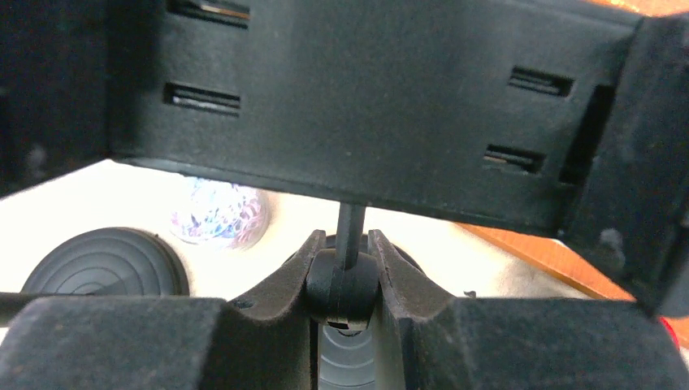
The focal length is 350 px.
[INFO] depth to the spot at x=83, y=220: 10 in
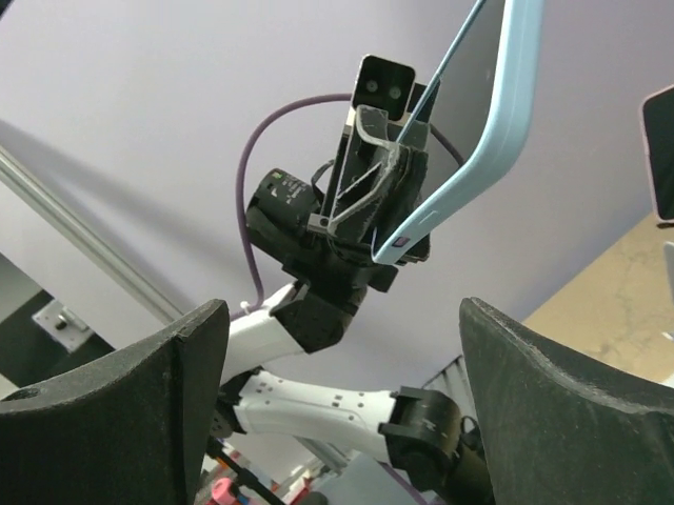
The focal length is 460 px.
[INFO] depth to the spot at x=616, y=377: 3 in
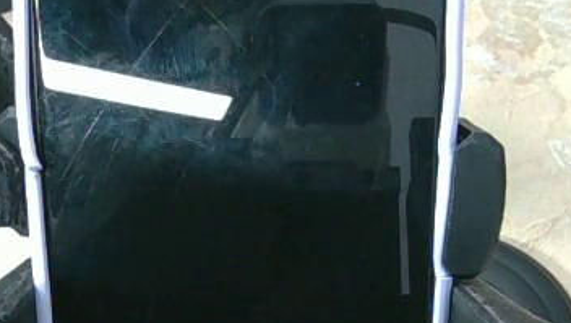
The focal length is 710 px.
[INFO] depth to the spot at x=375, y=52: 5 in
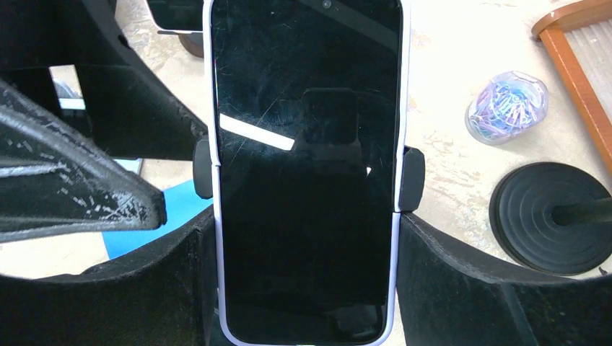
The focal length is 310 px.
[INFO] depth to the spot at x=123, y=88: 6 in
